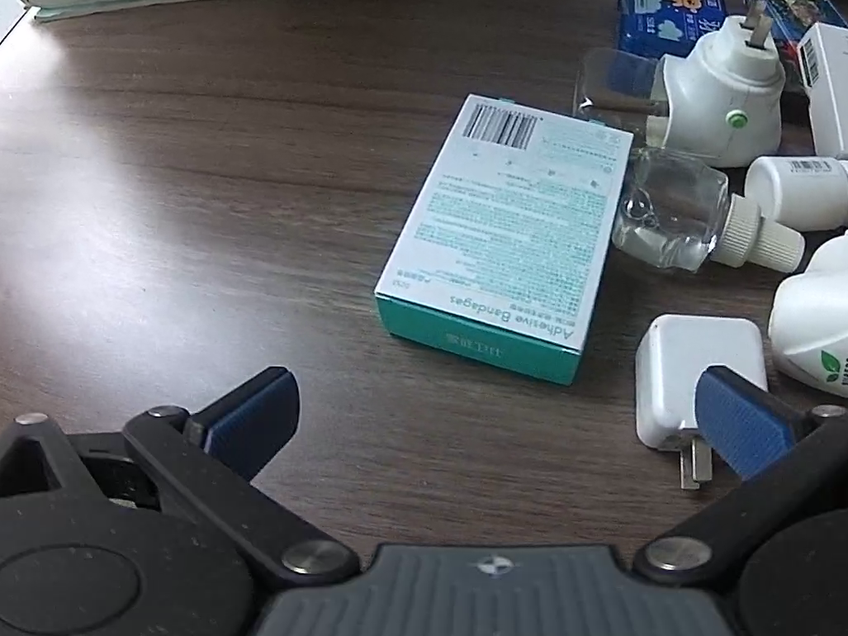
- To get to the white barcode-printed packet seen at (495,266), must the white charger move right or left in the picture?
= left
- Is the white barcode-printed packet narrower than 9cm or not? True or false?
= true
